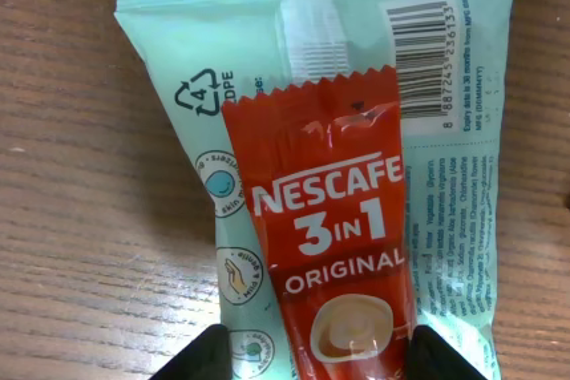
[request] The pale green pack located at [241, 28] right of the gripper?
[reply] No.
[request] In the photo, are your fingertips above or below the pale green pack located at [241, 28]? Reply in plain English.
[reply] The fingertips appear below the pale green pack located at [241, 28] in the photo.
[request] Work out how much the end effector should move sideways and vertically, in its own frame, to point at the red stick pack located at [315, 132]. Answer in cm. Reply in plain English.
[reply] The in-plane displacement from the gripper axis to the red stick pack located at [315, 132] amounts to 0.1 cm to the right and 4.8 cm up.
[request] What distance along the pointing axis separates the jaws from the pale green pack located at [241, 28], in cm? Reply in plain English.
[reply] Depth-wise, along the approach, the pale green pack located at [241, 28] lies in front of the fingers by 1.6 cm.
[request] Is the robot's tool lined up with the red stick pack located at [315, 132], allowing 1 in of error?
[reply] No.
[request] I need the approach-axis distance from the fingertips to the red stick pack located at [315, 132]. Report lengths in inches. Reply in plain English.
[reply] Moving straight along its axis, the tool tip reaches the level of the red stick pack located at [315, 132] after 0.2 in.
